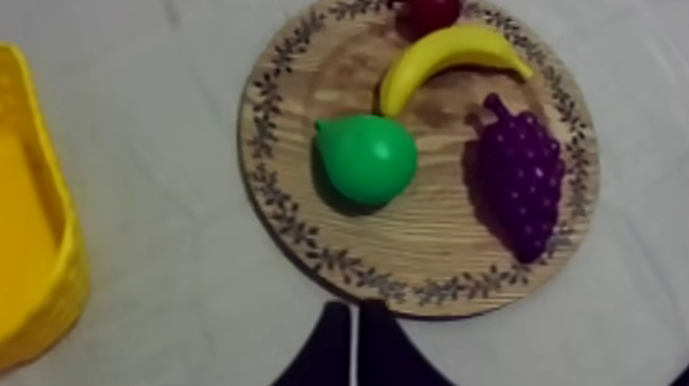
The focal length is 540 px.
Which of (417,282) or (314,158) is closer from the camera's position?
(417,282)

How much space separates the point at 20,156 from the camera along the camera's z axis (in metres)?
0.408

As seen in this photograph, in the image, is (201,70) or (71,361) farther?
(201,70)

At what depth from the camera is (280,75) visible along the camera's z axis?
459 millimetres

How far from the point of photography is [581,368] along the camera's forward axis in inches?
16.00

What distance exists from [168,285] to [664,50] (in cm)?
60.0

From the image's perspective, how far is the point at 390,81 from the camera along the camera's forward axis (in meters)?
0.446

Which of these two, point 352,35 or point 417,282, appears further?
point 352,35

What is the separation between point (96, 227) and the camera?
400 millimetres

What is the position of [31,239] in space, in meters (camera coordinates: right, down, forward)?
(-0.257, 0.037, 0.385)

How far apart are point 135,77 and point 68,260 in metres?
0.224

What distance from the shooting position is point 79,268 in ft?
1.033

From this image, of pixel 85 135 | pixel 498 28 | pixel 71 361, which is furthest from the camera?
pixel 498 28

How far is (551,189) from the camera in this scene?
40.4cm

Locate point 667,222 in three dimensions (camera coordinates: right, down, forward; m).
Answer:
(0.323, 0.028, 0.466)

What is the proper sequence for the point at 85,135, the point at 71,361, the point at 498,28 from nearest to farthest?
1. the point at 71,361
2. the point at 85,135
3. the point at 498,28

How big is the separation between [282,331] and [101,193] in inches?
7.31

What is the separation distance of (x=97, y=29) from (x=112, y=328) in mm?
285

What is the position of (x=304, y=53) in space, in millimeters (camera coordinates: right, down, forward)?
(-36, -126, 472)

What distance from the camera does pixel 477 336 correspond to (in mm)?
406

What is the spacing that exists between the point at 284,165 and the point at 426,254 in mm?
133

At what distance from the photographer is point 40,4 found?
46.9cm

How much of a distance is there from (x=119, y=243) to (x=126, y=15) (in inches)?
9.03
